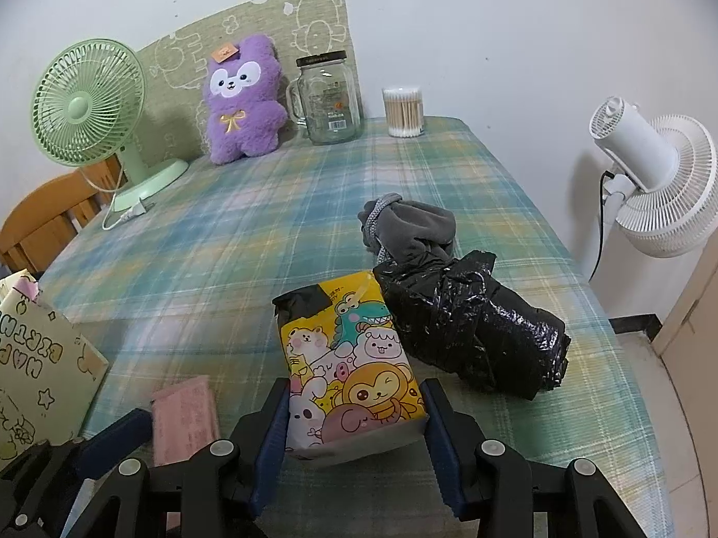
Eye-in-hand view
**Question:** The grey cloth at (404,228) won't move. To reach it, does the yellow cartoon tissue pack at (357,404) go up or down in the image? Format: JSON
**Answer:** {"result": "up"}

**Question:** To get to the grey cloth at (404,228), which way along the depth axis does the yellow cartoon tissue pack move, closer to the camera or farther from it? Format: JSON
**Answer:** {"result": "farther"}

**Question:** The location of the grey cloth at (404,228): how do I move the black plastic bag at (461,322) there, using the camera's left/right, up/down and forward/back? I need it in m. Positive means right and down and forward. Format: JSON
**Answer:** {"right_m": -0.017, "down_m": -0.051, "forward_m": 0.049}

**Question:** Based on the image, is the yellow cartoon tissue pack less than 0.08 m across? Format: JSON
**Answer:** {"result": true}

